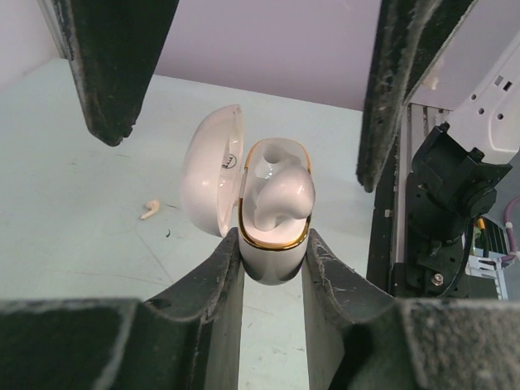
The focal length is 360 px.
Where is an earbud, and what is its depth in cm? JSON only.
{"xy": [286, 195], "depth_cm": 9.7}
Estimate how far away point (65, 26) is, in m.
0.09
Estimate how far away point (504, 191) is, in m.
0.53
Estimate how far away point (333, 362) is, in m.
0.06
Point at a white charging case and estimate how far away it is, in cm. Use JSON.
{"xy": [222, 183], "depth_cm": 10.1}
